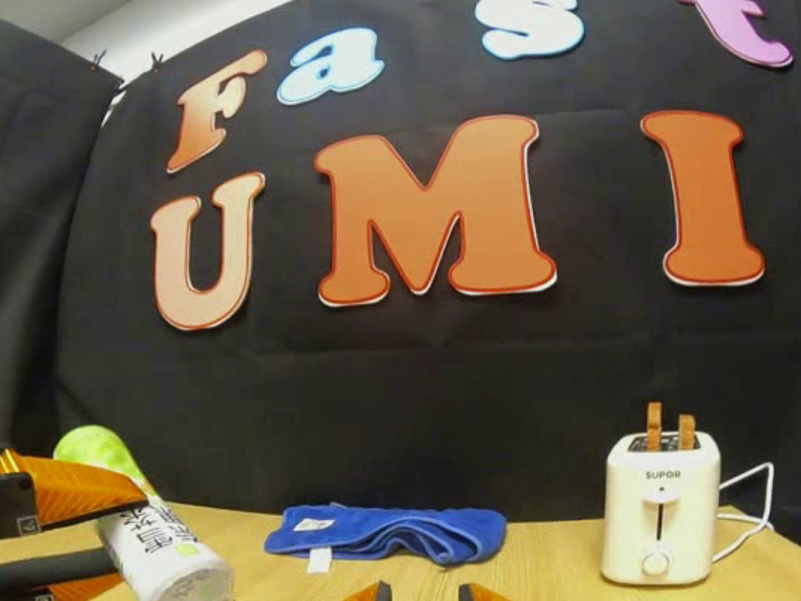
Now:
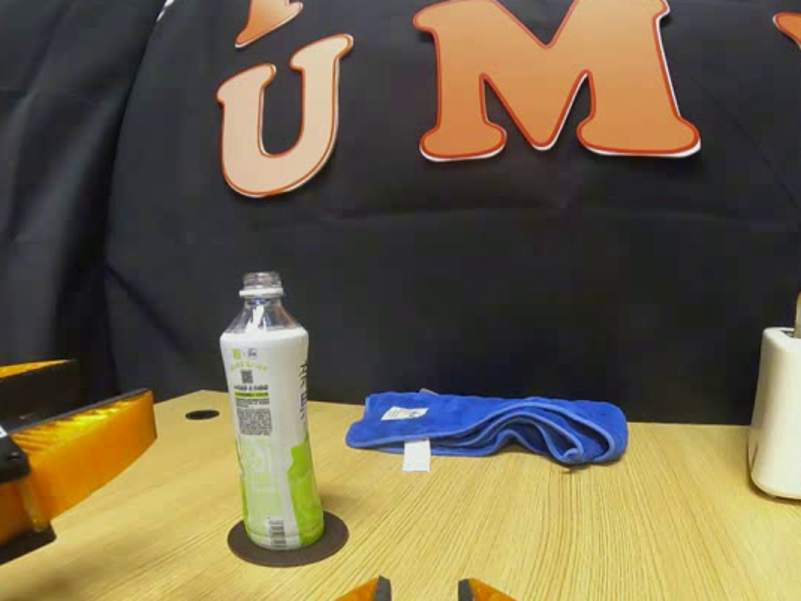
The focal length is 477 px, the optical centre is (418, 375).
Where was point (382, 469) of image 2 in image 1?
[289, 572]
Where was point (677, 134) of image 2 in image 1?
[536, 268]
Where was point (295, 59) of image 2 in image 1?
[217, 194]
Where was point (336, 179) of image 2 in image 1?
[251, 316]
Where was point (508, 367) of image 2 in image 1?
[400, 481]
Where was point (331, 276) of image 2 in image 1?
[250, 404]
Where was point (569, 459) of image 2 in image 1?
[444, 560]
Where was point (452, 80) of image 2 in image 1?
[345, 225]
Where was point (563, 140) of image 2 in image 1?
[437, 283]
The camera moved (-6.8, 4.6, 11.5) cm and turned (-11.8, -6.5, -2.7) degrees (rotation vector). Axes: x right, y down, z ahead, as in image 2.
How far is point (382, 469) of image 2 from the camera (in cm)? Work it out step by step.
Same point in image 1: (289, 572)
Lens distortion: too large to triangulate
Estimated depth ≈ 49.4 cm
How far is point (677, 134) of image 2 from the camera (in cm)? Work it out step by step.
Same point in image 1: (536, 268)
Lens distortion: too large to triangulate
Estimated depth ≈ 43.7 cm
